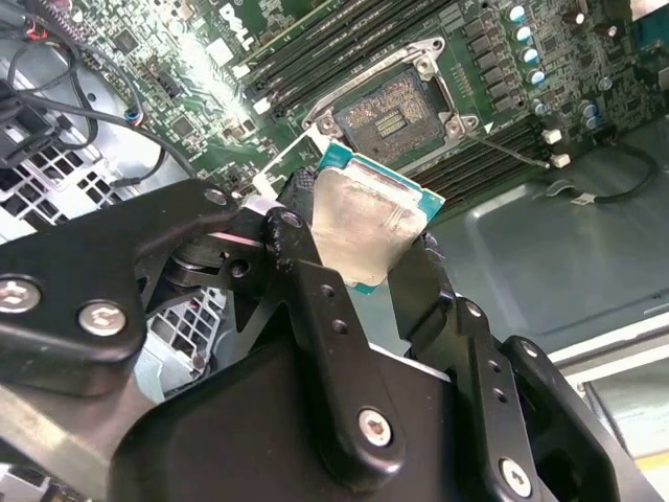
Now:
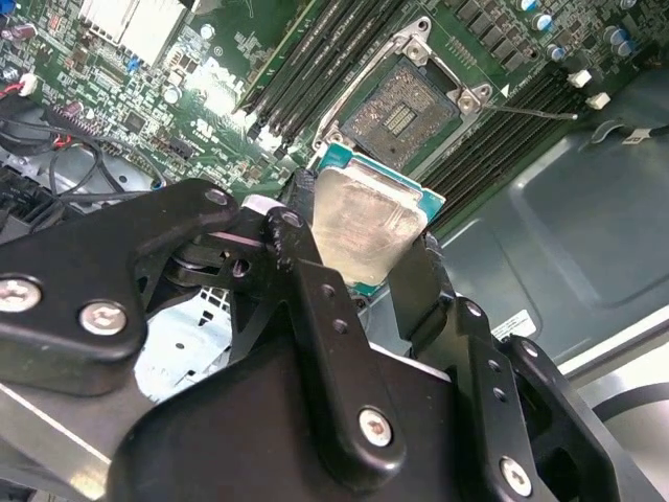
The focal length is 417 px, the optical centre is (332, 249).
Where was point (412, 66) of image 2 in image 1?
[417, 78]
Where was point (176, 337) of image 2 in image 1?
hidden
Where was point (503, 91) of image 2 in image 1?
[486, 127]
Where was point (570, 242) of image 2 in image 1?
[510, 274]
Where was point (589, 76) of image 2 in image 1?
[560, 136]
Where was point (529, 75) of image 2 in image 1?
[511, 120]
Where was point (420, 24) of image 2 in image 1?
[435, 43]
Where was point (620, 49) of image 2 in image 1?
[588, 122]
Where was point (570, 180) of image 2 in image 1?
[520, 222]
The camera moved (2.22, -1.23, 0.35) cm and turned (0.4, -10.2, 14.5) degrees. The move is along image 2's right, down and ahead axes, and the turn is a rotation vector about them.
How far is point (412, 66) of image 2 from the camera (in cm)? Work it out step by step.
In image 1: (417, 78)
Lens distortion: small
Corrected for the turn = (417, 78) rotated by (-0.4, 10.2, -14.5) degrees = (448, 48)
Parallax in x = 448 − 412 = 36 px
Pixels from centre = 448 − 332 = 116 px
Depth = (focal length × move right − pixels from centre × move ahead) ÷ parallax = (417 × 2.22 − 116 × 0.35) ÷ 36 = (925.74 − 40.6) ÷ 36 = 885.14 ÷ 36 = 24.6 cm
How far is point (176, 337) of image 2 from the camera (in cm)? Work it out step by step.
In image 1: hidden, so can't triangulate
Depth by eye ≈ 26.9 cm
